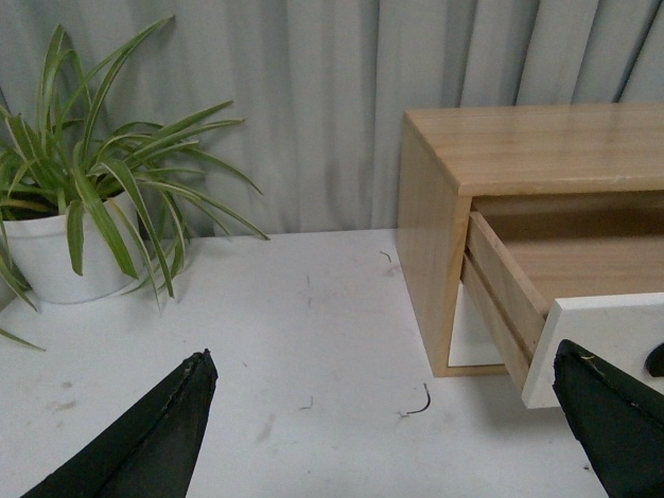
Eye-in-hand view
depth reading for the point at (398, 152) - 24in
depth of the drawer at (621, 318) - 8in
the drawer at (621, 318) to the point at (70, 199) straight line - 22in
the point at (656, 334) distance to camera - 9in
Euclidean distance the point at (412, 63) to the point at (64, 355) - 21in
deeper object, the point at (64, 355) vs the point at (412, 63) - the point at (412, 63)
